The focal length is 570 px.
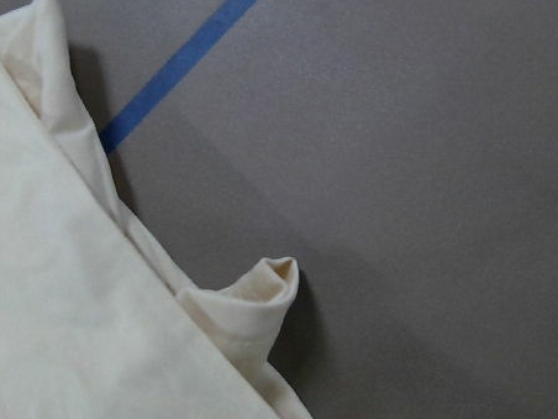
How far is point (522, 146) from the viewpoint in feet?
0.608

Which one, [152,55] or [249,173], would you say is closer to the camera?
[249,173]

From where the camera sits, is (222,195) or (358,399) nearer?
(358,399)

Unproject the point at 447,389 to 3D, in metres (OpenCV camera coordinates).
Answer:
(0.053, 0.057, 0.178)

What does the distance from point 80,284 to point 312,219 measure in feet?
0.280

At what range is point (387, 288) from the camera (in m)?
0.189

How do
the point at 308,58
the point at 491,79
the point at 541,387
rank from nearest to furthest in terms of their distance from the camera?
1. the point at 541,387
2. the point at 491,79
3. the point at 308,58

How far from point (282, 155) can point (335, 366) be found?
0.251ft

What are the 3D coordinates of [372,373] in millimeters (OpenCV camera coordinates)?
(30, 54, 185)

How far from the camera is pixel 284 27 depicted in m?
0.218

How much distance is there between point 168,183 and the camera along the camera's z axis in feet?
0.718

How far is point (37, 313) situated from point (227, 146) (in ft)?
0.305

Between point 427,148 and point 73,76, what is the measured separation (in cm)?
14.8

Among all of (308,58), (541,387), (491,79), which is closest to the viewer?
(541,387)

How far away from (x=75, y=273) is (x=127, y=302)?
2.4cm

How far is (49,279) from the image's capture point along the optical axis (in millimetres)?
208

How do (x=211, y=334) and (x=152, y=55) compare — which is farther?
(x=152, y=55)

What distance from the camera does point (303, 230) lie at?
20.1 centimetres

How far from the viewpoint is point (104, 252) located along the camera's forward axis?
20.2cm

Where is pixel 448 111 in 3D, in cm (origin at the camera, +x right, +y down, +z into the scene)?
(5.8, -3.3, 19.4)

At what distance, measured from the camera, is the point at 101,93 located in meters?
0.235

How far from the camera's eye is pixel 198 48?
0.227 m

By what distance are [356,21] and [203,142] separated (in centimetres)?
7.2
